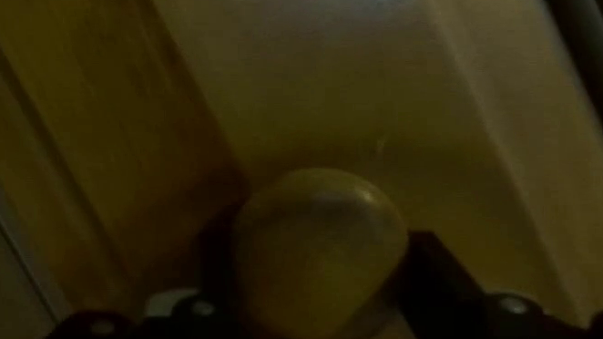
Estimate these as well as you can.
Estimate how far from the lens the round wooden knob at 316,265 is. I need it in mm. ~161 mm
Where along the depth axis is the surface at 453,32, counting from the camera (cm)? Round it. ~18 cm
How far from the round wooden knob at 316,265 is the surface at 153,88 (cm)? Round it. ~6 cm
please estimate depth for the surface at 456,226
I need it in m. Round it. ~0.18 m
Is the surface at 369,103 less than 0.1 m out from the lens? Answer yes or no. no
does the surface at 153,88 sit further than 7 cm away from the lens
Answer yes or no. yes
